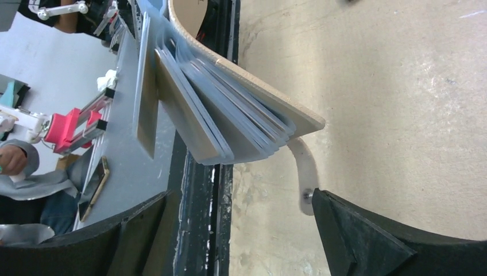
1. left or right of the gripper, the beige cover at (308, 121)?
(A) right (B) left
A
